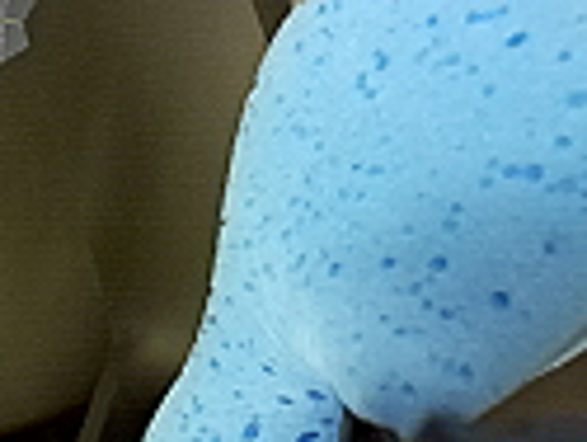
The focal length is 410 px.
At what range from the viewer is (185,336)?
0.195 m

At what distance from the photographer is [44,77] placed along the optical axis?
0.731 feet

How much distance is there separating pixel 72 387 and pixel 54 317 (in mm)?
44

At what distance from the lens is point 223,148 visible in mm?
191

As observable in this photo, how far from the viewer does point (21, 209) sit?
0.273m

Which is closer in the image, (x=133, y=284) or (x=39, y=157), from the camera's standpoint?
(x=133, y=284)

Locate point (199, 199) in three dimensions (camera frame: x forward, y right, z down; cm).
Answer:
(19.4, -4.4, -1.0)

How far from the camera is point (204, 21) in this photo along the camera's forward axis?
19.4 cm

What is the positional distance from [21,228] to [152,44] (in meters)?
0.156

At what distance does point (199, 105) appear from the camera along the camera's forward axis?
0.195 metres

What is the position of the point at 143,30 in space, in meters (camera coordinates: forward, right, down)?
(0.204, -0.074, -0.093)

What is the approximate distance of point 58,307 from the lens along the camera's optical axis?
25.5 centimetres

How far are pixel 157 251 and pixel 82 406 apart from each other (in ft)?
0.400

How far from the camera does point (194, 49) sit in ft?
0.642

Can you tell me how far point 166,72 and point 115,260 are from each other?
0.096 metres

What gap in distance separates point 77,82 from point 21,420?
0.212 m

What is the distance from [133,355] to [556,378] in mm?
179

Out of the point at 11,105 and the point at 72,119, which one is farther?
the point at 11,105

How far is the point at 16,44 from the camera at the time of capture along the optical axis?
0.557 meters

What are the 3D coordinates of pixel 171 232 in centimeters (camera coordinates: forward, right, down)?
(19.9, -5.8, 0.6)

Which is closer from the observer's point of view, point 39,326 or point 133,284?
point 133,284
